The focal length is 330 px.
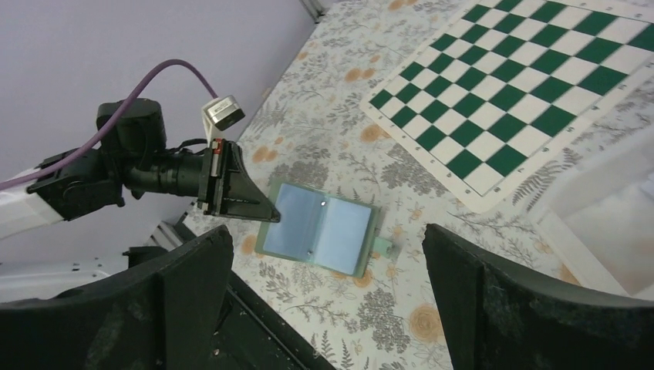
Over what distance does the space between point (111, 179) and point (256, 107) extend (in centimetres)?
57.4

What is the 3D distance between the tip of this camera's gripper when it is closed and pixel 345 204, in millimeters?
305

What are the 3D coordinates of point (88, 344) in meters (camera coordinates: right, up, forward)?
(-0.045, -0.029, 0.061)

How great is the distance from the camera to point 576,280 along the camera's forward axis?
0.327 meters

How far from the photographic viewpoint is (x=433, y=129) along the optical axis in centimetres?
51.3

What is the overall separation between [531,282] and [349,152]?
51.8 centimetres

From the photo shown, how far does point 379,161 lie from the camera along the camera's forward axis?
54.3 centimetres

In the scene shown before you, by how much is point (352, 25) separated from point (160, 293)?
83.0 cm

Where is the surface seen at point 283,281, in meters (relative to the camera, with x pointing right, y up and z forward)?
(-0.075, -0.149, 0.535)

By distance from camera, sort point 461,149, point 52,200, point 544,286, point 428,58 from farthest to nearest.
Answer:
point 428,58 → point 461,149 → point 52,200 → point 544,286

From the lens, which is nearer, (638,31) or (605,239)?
(605,239)

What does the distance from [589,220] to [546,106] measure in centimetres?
16.4

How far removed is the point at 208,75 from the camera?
0.830m

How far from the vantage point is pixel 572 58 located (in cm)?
44.2

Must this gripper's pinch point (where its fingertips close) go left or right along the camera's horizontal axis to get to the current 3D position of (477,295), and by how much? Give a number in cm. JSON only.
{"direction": "right", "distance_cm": 4.3}

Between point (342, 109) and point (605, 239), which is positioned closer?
point (605, 239)

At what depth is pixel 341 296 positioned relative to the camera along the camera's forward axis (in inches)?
18.33

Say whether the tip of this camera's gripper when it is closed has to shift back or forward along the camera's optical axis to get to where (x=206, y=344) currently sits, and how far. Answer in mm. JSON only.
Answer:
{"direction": "back", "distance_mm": 31}

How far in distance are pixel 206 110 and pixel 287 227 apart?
0.612 feet

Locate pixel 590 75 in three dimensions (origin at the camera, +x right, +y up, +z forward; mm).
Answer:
(329, 143, 417)

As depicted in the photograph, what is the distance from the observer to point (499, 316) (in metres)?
0.083

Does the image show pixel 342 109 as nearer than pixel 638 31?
No

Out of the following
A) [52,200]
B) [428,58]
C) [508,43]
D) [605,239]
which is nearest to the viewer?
[605,239]

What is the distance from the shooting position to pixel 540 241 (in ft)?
1.187

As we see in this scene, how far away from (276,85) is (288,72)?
4.8 cm

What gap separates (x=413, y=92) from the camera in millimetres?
573

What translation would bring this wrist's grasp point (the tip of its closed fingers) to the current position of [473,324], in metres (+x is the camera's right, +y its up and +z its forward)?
(0.043, -0.022, -0.051)
